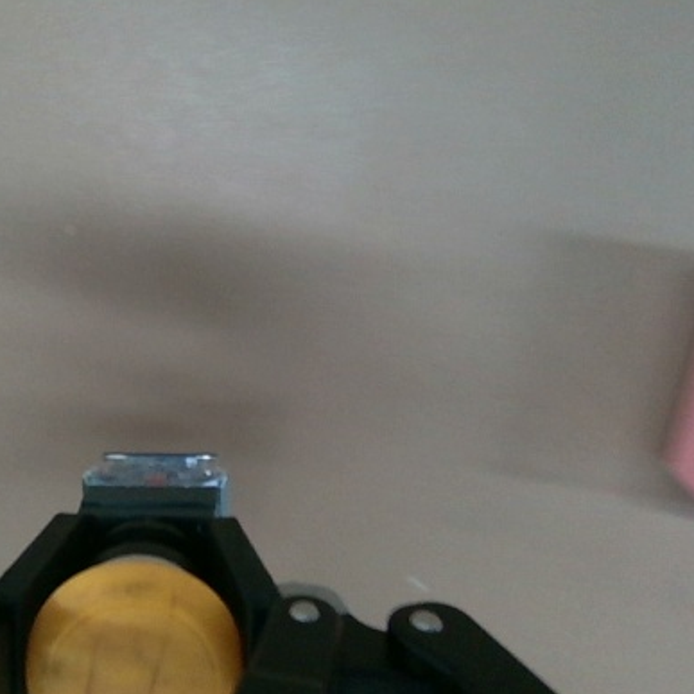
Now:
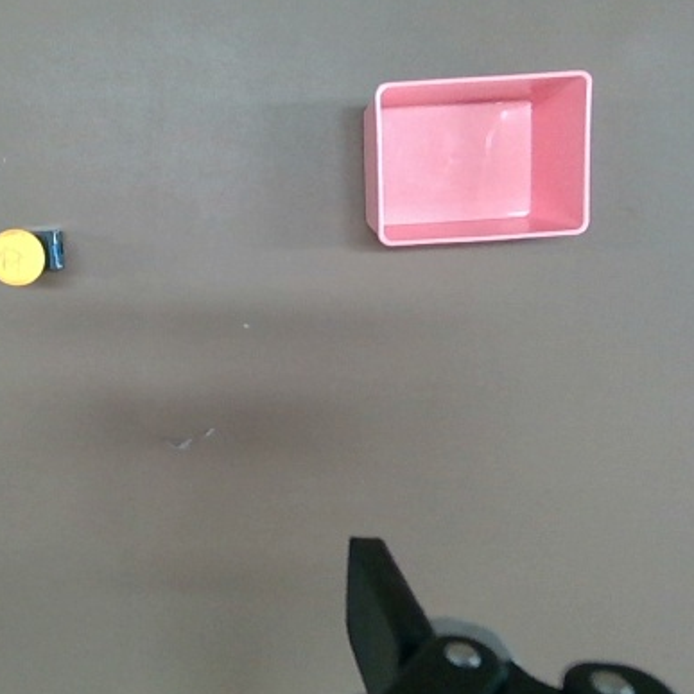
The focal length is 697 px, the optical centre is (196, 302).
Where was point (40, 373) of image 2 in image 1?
hidden
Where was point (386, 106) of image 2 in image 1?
out of view
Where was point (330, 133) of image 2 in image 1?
[652, 301]
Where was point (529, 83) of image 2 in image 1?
out of view
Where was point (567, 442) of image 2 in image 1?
out of view
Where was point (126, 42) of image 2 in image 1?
[338, 64]
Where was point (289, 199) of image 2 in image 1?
[550, 396]
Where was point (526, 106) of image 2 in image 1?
out of view
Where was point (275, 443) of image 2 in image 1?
out of view
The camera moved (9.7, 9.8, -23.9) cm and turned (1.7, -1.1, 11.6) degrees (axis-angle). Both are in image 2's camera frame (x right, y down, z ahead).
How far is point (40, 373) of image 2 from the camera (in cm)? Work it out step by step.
In image 1: hidden, so can't triangulate
Depth ≈ 56.7 cm
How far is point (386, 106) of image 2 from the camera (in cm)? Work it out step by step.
In image 1: out of view, so can't triangulate
Depth ≈ 52.1 cm
